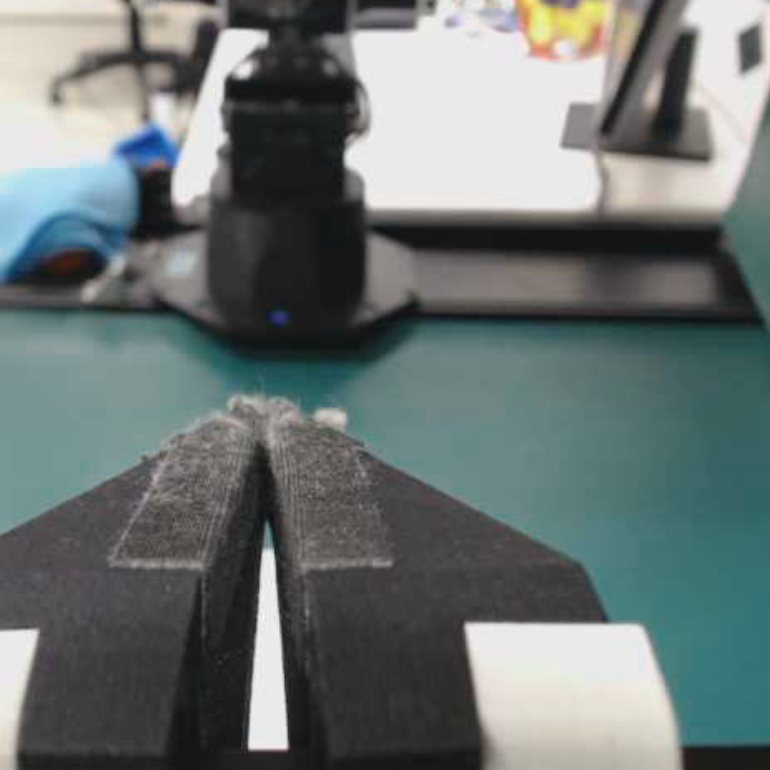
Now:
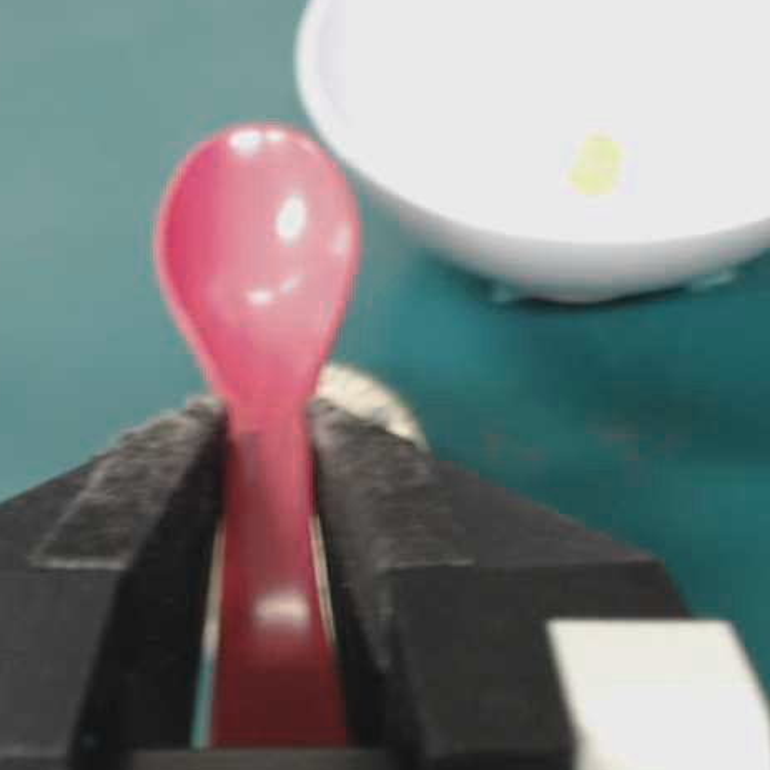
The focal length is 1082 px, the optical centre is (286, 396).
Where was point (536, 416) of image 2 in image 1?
out of view
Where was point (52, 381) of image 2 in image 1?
out of view
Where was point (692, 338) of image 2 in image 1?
out of view
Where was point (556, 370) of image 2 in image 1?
out of view
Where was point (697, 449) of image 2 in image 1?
out of view
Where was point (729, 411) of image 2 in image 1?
out of view
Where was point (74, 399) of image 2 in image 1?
out of view
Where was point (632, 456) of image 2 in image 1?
out of view
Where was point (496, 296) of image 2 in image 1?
out of view
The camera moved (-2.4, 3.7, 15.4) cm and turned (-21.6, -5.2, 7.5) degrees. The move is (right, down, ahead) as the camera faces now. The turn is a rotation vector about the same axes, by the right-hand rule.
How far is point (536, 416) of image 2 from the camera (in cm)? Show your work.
Same point in image 1: out of view, so can't triangulate
Estimated depth ≈ 28.0 cm
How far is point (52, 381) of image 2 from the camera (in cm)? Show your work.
Same point in image 1: out of view, so can't triangulate
Estimated depth ≈ 31.1 cm
